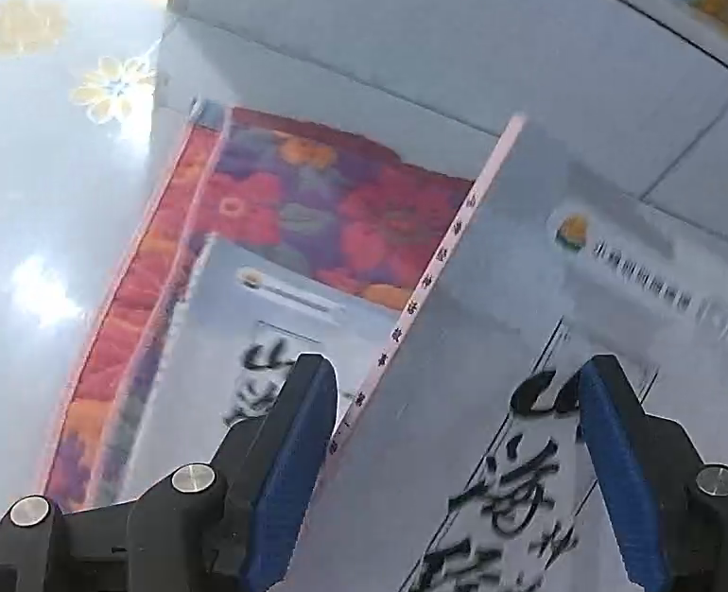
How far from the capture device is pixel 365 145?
42.4cm

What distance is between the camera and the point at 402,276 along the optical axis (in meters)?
0.363

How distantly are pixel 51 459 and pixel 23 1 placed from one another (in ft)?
1.266

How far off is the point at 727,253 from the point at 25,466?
659 millimetres

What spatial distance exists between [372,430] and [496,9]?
1.314 feet

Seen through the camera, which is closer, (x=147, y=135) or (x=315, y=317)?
(x=315, y=317)

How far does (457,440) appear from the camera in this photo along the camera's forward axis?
0.404 ft

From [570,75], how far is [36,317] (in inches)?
17.41

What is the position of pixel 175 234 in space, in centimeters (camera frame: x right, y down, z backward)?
(-11.1, -3.3, -32.8)

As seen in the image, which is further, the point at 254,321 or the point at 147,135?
the point at 147,135

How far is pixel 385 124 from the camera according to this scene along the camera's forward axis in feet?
1.517

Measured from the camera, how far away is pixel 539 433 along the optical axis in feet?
0.412

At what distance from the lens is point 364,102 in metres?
0.470

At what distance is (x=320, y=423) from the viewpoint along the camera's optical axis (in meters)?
0.109

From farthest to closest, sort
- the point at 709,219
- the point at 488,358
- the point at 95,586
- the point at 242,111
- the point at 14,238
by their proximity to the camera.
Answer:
the point at 709,219
the point at 242,111
the point at 14,238
the point at 488,358
the point at 95,586

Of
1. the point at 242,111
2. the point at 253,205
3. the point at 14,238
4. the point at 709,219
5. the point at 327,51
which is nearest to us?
the point at 14,238

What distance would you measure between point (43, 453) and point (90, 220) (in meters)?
0.141

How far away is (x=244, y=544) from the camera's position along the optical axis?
0.240 ft

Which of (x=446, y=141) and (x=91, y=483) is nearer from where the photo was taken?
(x=91, y=483)

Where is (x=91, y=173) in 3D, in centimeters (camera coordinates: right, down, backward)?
(-17.7, -7.2, -33.8)

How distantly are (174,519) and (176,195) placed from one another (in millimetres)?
299

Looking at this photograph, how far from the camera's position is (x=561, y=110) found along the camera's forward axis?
18.91 inches

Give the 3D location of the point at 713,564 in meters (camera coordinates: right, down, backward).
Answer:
(0.043, 0.037, -0.060)
